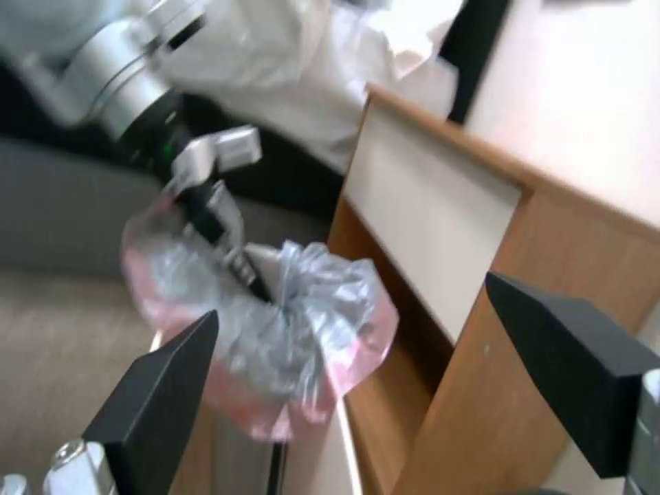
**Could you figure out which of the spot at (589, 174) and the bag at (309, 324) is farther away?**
The spot at (589, 174)

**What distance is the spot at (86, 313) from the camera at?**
Around 61.8 cm

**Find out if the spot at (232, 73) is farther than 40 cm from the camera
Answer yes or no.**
Yes

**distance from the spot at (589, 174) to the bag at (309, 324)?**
Around 57.2 cm

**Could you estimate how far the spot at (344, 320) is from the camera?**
Around 26.6 cm

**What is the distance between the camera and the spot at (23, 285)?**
Around 61.5 cm

